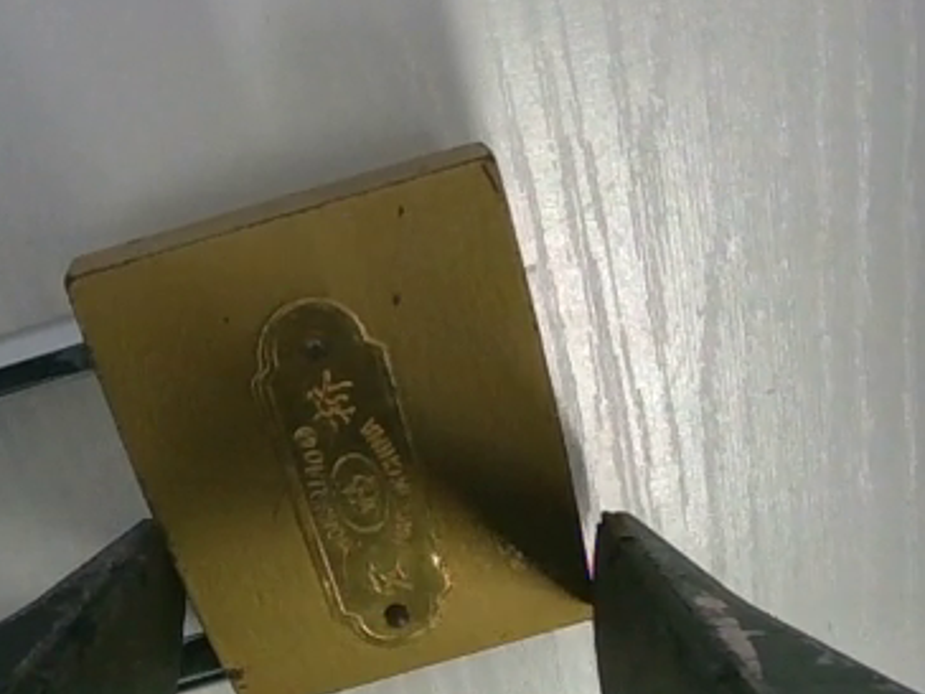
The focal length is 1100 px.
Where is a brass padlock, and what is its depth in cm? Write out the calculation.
Pixel: (311, 331)
Edge pixels: (144, 492), (547, 377)
Span in pixels = √((547 − 144)² + (492 − 377)²) = 419 px
Real span ≈ 4.9 cm
Depth = focal length × real span ÷ span in pixels = 1100 × 4.9 ÷ 419 = 12.9 cm
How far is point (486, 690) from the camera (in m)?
0.17
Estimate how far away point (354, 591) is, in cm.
13.5
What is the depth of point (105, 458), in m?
0.14
